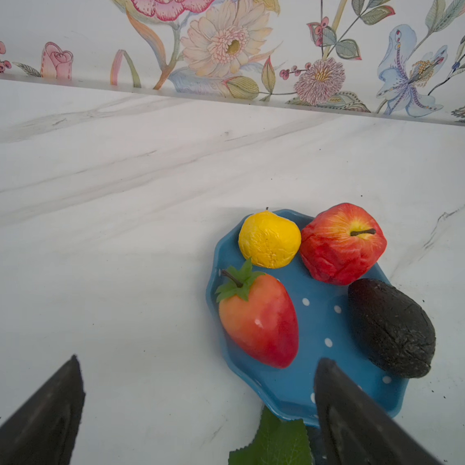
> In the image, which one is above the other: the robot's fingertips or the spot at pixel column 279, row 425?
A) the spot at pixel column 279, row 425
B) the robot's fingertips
B
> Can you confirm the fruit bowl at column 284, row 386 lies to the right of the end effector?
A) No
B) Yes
B
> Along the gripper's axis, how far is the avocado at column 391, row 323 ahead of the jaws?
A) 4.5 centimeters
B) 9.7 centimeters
B
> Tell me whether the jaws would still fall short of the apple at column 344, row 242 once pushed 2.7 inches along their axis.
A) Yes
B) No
A
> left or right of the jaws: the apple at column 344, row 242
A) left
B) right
B
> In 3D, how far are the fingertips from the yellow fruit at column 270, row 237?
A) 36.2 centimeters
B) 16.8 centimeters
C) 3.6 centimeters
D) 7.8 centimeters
B
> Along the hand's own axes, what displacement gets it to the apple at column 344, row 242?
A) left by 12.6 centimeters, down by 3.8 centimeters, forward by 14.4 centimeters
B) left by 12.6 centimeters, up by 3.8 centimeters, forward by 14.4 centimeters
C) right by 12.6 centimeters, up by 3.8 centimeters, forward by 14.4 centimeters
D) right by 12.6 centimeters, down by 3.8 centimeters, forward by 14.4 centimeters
D
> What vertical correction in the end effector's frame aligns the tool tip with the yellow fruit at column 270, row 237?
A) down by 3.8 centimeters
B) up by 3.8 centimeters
A
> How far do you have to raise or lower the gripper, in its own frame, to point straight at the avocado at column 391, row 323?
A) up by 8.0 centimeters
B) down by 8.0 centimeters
B
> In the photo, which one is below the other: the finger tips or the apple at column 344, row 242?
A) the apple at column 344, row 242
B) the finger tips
B
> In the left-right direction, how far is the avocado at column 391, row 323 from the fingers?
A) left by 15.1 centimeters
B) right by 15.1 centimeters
B
